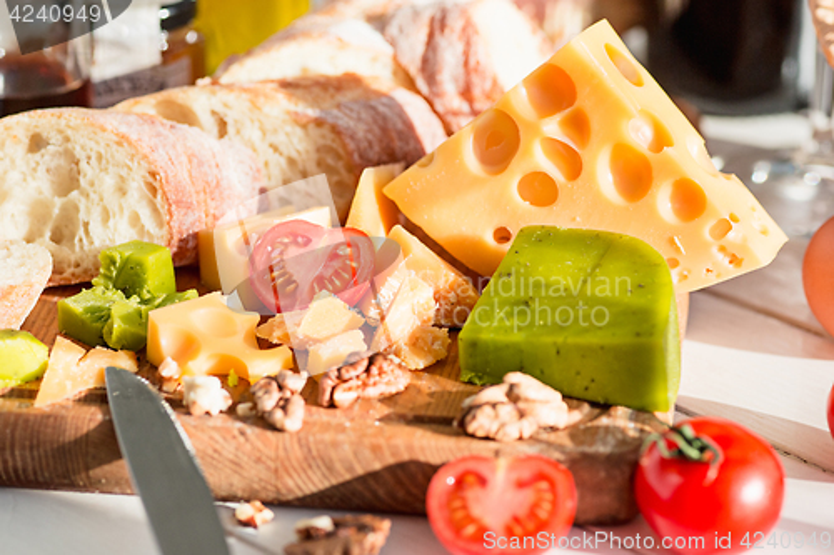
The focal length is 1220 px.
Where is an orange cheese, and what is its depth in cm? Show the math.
Location: (589, 172)
Edge pixels: (396, 179), (776, 225)
Size in pixels = √((776 − 396)² + (225 − 179)²) = 383 px
Physical size ≈ 12.8 cm
Depth = focal length × physical size / size in pixels = 1220 × 12.8 / 383 = 40.8 cm
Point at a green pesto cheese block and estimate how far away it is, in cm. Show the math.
Location: (579, 319)
Edge pixels: (477, 302), (678, 337)
Size in pixels = √((678 − 477)² + (337 − 302)²) = 204 px
Physical size ≈ 5.9 cm
Depth = focal length × physical size / size in pixels = 1220 × 5.9 / 204 = 35.3 cm
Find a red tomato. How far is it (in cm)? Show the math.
Location: (711, 490)
Edge pixels: (638, 502), (783, 480)
Size in pixels = √((783 − 638)² + (502 − 480)²) = 147 px
Physical size ≈ 3.7 cm
Depth = focal length × physical size / size in pixels = 1220 × 3.7 / 147 = 30.7 cm
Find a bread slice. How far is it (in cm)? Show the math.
Location: (309, 124)
Edge pixels: (115, 107), (442, 140)
Size in pixels = √((442 − 115)² + (140 − 107)²) = 329 px
Physical size ≈ 12.9 cm
Depth = focal length × physical size / size in pixels = 1220 × 12.9 / 329 = 47.8 cm
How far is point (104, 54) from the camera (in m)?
0.524
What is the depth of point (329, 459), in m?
0.331
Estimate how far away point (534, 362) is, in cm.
34.9
